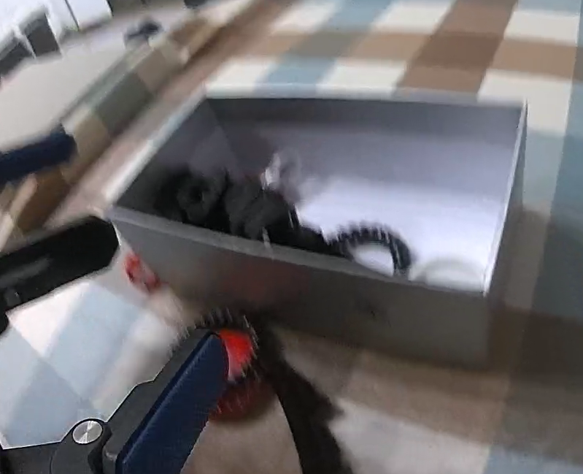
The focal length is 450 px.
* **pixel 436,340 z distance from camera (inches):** 6
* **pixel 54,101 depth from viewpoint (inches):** 17
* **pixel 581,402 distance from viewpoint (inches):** 5
